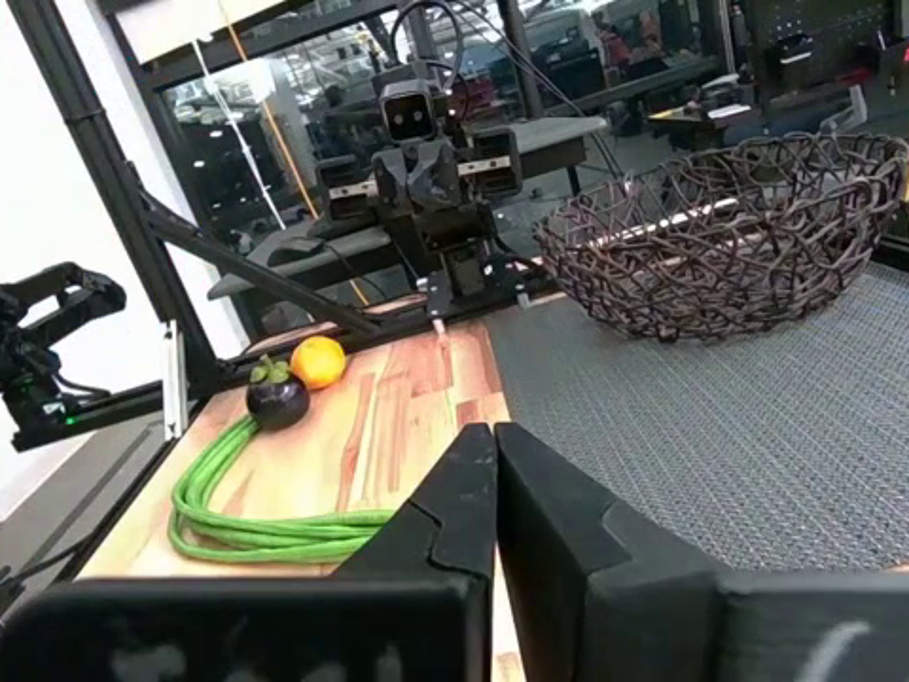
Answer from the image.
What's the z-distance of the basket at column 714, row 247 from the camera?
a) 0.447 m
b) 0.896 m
a) 0.447 m
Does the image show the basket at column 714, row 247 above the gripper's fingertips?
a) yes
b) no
a) yes
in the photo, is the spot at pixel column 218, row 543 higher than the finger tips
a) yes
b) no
b) no
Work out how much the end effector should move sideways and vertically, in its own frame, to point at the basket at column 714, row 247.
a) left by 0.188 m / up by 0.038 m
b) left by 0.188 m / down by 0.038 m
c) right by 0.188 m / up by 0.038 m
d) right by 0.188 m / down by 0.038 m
d) right by 0.188 m / down by 0.038 m
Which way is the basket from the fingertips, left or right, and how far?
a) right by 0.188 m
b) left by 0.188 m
a) right by 0.188 m
